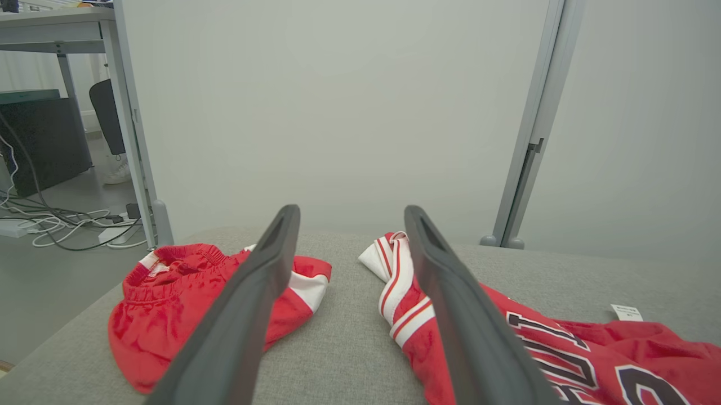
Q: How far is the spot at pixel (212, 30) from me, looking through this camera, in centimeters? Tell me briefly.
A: Maybe 62.6 centimetres.
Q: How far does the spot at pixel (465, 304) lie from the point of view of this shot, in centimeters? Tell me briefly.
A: The camera is 6.6 centimetres from the spot at pixel (465, 304).
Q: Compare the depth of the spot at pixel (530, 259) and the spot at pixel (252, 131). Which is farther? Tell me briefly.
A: I'd go with the spot at pixel (252, 131).
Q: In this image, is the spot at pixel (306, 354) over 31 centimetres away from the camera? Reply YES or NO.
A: NO
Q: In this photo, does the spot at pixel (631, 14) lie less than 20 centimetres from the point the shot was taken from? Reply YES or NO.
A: NO
